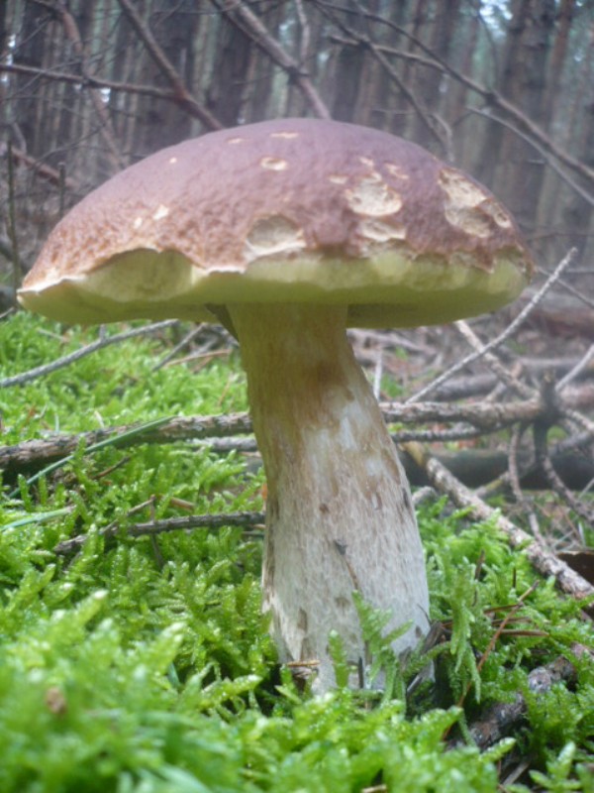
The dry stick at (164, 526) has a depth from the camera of 271 millimetres.
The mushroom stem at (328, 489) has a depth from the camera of 246 millimetres.
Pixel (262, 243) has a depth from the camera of 197 millimetres.
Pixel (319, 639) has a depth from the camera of 240 millimetres.
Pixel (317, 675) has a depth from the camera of 238 millimetres.
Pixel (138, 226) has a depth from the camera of 206 millimetres.
